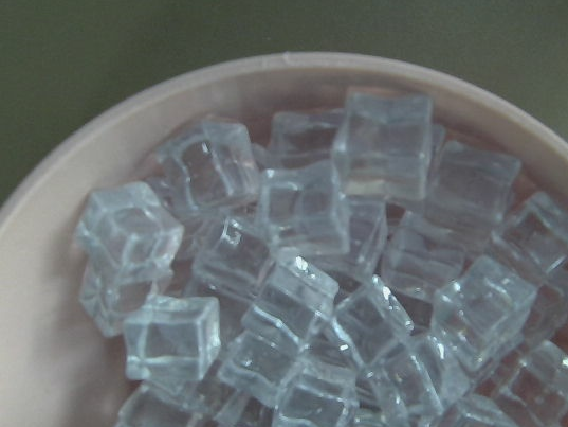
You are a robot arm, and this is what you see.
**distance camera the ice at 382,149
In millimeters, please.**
131 millimetres.

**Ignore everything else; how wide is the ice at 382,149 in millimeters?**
26 millimetres.

